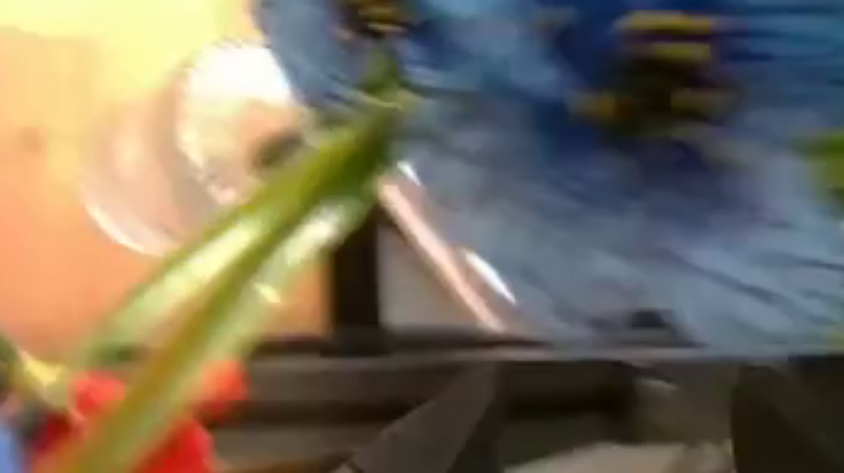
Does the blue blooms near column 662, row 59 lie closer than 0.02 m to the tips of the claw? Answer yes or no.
No
